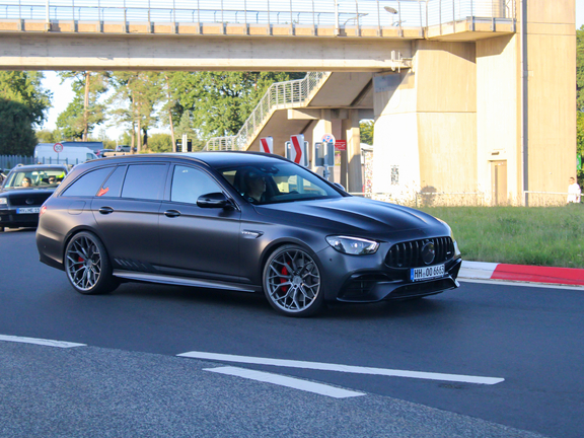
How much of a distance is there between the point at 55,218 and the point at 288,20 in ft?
79.8

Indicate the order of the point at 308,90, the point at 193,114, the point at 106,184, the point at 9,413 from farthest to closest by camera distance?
the point at 193,114, the point at 308,90, the point at 106,184, the point at 9,413

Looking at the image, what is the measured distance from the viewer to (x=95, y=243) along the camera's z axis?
9144mm

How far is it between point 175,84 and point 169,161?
2331 inches

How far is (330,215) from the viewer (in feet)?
24.4

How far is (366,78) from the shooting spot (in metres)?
41.4

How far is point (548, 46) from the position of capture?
3133 centimetres

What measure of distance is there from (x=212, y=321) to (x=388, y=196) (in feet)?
85.6

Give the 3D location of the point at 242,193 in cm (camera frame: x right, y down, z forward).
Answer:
(-51, -27, 811)

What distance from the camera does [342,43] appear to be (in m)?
33.2

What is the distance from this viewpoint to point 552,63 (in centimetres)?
3139

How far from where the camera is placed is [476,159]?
109ft

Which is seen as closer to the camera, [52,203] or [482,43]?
[52,203]

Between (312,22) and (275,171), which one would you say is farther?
(312,22)

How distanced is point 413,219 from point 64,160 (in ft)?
149

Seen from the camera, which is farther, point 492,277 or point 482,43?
point 482,43

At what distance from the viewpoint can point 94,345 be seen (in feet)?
21.3

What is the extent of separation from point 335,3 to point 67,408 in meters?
29.6

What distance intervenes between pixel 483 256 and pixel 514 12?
74.0 ft

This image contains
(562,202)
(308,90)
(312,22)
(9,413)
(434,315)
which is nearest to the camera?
(9,413)

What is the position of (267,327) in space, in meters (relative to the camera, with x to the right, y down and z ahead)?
(-0.22, 0.98, 7.05)

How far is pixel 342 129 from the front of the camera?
163 feet

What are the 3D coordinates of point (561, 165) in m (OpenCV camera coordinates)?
(10.65, -2.11, 31.27)
